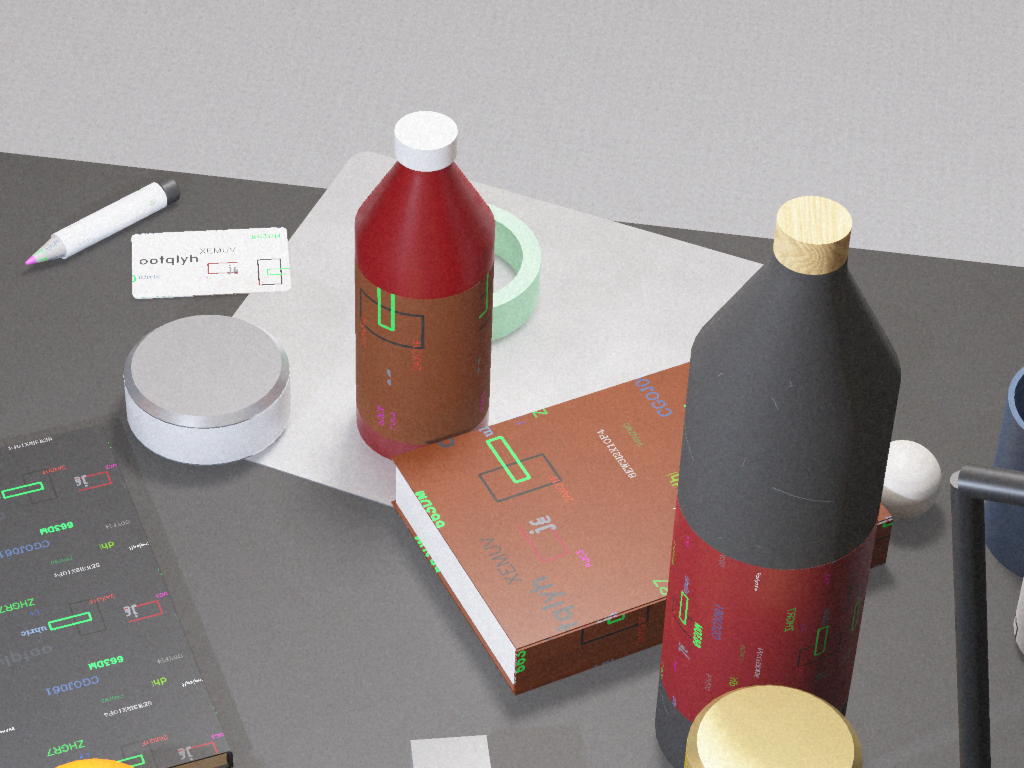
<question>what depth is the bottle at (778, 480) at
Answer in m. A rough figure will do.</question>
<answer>1.2 meters from the camera.</answer>
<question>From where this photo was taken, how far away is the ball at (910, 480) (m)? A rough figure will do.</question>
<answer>Roughly 1.4 meters from the viewpoint.</answer>
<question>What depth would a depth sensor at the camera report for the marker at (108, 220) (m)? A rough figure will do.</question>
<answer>Around 1.6 meters.</answer>
